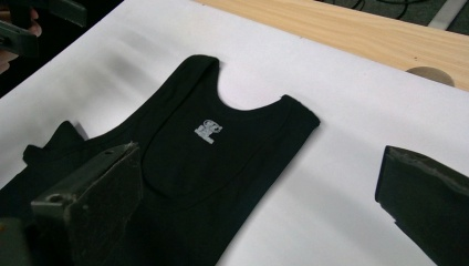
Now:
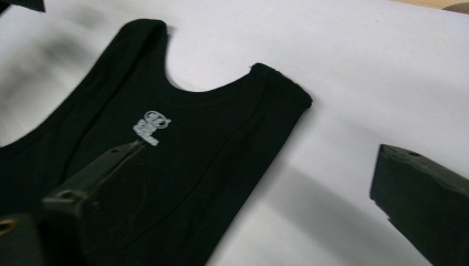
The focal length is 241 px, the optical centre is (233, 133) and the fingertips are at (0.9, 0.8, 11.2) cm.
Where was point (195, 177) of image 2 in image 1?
[240, 165]
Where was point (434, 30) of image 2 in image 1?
[400, 84]
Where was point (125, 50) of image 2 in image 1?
[188, 76]
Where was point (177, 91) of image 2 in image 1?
[227, 108]
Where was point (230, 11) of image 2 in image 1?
[265, 55]
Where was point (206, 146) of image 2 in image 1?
[247, 146]
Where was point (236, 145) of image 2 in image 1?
[268, 147]
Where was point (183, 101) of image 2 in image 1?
[231, 115]
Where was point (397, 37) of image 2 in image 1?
[377, 86]
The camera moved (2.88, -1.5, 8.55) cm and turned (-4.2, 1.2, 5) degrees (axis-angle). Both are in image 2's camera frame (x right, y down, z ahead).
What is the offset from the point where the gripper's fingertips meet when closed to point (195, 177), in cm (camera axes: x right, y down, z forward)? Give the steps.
Match in image 1: (240, 165)
Lens distortion: small
With the camera's turn undone = (240, 165) rotated by (4.2, -1.2, -5) degrees = (237, 147)
Parallax in x = 237 - 195 = 42 px
Pixels from centre = 237 - 233 = 4 px
Depth = (focal length * move right - pixels from centre * move ahead) / parallax = (241 * 2.88 - 4 * 8.55) / 42 = (694.08 - 34.2) / 42 = 659.88 / 42 = 15.7 cm
Right of the camera = (x - centre x) * depth / focal length = (195 - 233) * 15.7 / 241 = -2.5 cm
Down from the camera = (y - centre y) * depth / focal length = (177 - 133) * 15.7 / 241 = 2.9 cm
From the fingertips = (right, down, depth) - fingertips = (-2.5, 2.9, 15.7) - (0.9, 0.8, 11.2) = (-3.4, 2.1, 4.5) cm
Between the fingers? no
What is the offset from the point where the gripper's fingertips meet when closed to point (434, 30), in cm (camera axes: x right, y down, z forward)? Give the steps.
Match in image 1: (400, 84)
Lens distortion: small
With the camera's turn undone = (400, 84) rotated by (4.2, -1.2, -5) degrees = (390, 52)
Parallax in x = 390 - 434 = -44 px
Pixels from centre = 390 - 233 = 157 px
Depth = (focal length * move right - pixels from centre * move ahead) / parallax = (241 * 2.88 - 157 * 8.55) / (-44) = (694.08 - 1342.35) / (-44) = -648.27 / (-44) = 14.7 cm
Right of the camera: about 12.4 cm
Down from the camera: about -6.4 cm
From the fingertips = (right, down, depth) - fingertips = (12.4, -6.4, 14.7) - (0.9, 0.8, 11.2) = (11.5, -7.2, 3.5) cm
Between the fingers? no
